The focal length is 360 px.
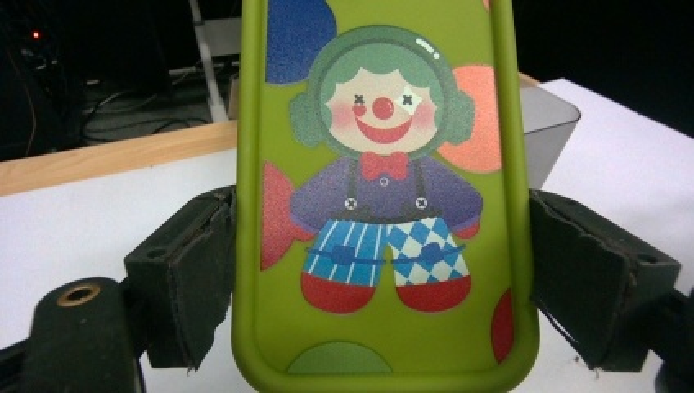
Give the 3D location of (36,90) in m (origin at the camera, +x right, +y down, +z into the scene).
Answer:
(-1.014, -0.347, 1.153)

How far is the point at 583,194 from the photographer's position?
0.351 meters

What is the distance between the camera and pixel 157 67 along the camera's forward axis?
1432mm

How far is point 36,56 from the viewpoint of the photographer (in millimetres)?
1324

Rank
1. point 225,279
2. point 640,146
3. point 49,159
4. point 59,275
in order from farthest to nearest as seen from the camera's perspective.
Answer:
point 640,146 > point 49,159 > point 59,275 > point 225,279

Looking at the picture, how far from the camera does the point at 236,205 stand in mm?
86

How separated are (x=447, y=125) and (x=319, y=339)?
62mm

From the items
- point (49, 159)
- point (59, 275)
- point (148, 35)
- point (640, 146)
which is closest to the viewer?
point (59, 275)

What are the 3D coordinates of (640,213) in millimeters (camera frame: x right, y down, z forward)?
(278, 16, 334)

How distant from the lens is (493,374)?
0.265ft

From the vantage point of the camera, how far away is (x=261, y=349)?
8.5 centimetres

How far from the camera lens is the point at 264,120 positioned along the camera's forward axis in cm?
9.1

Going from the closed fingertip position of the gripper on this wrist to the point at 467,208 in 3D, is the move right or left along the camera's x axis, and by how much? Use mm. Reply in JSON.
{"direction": "right", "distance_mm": 21}

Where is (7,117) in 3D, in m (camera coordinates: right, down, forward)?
(-1.058, -0.249, 1.100)

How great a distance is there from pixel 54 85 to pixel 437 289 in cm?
179.0

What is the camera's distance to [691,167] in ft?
1.296

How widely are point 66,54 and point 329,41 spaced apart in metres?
1.925

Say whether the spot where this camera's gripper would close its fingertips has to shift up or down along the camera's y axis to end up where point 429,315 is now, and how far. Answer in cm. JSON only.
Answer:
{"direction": "down", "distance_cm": 2.1}

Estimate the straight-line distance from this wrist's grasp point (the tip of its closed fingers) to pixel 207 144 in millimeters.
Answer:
346

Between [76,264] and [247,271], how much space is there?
25.9 cm

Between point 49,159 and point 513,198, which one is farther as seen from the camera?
point 49,159

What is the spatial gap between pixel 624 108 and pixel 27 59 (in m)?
1.748

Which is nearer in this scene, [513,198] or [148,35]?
[513,198]

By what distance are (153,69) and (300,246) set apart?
64.98 inches

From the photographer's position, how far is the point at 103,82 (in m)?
1.809

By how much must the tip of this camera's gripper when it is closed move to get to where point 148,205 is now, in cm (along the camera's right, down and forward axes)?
(-18.7, 0.0, 20.2)
